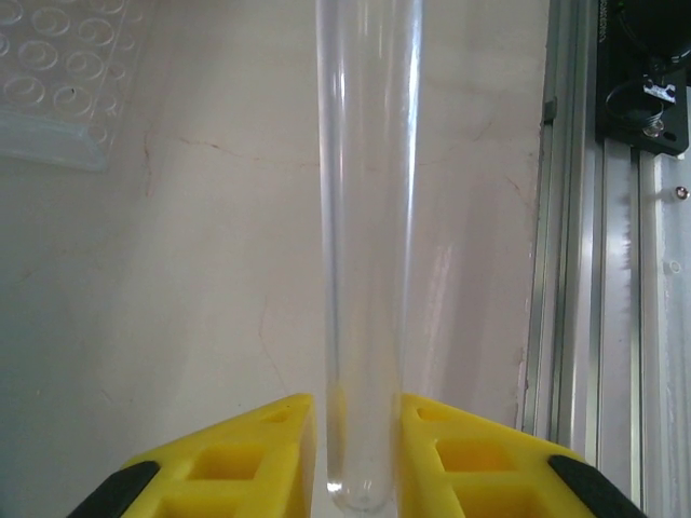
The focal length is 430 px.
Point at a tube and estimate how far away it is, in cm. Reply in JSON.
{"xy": [358, 150], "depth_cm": 22.4}
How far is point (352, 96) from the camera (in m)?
0.227
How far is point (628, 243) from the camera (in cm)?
27.5
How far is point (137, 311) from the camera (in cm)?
19.7
